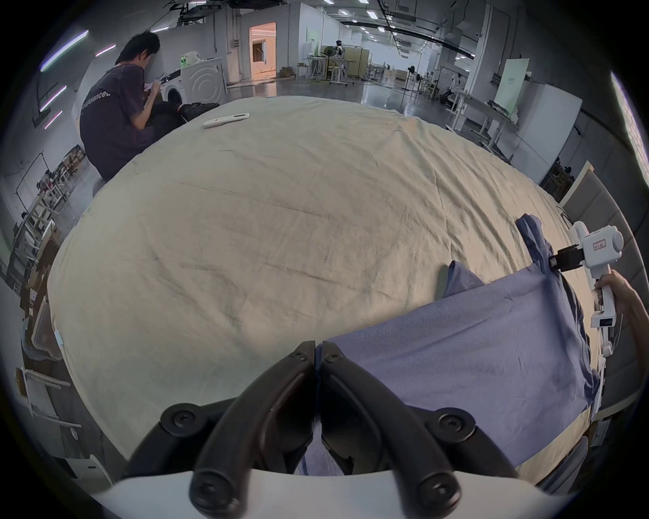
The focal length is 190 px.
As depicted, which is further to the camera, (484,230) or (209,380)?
(484,230)

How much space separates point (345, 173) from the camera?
293 mm

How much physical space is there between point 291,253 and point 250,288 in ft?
0.18

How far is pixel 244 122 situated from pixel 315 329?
1.954 ft

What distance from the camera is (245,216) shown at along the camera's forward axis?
0.23 m

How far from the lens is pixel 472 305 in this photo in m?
0.17

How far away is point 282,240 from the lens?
0.702ft

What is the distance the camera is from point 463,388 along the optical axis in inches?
5.12

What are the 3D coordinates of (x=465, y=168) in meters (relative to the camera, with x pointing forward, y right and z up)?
(0.377, 0.368, 0.240)

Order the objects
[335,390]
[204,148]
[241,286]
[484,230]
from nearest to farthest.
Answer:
[335,390] → [241,286] → [484,230] → [204,148]

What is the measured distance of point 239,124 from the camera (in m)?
0.43

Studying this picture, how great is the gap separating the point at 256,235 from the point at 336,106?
2.143 feet

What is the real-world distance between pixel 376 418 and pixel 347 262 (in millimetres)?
164

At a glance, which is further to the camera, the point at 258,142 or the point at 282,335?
the point at 258,142

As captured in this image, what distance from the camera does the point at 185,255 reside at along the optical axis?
0.20 meters

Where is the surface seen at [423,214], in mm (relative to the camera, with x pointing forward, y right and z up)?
(254, 145, 67)

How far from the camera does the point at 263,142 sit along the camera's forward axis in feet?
1.16

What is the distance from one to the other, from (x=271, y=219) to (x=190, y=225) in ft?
0.39

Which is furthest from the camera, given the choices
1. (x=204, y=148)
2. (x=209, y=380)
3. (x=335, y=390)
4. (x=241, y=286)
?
(x=204, y=148)

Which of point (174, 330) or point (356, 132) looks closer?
point (174, 330)

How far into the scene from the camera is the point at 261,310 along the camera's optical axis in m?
0.17

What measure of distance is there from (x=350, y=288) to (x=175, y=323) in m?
0.19

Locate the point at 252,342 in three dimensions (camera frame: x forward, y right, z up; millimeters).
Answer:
(153, -64, -73)
